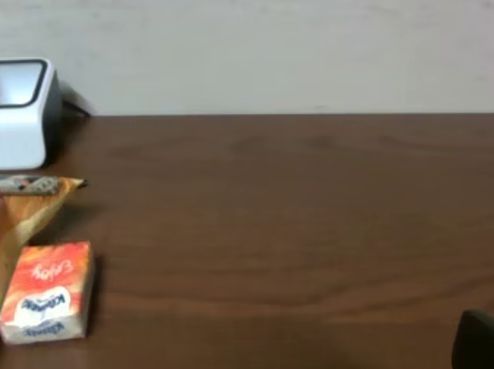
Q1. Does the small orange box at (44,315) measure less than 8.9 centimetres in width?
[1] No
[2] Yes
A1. 2

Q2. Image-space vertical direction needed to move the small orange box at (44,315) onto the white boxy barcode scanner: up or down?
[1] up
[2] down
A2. 1

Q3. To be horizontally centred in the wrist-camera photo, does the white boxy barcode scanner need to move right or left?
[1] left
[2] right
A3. 2

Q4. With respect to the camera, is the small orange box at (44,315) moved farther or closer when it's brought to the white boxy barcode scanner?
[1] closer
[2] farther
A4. 2

